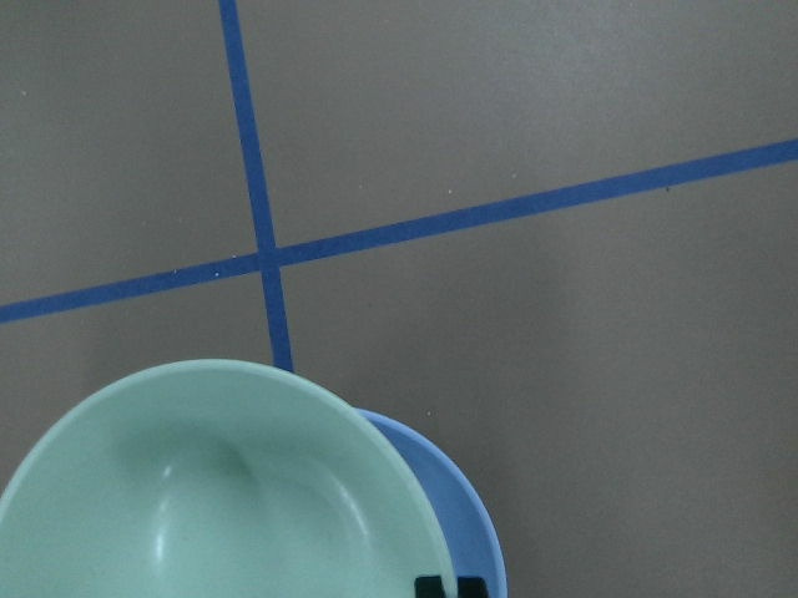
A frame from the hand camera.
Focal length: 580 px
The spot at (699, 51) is 0 millimetres above the table.
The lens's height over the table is 281 millimetres.
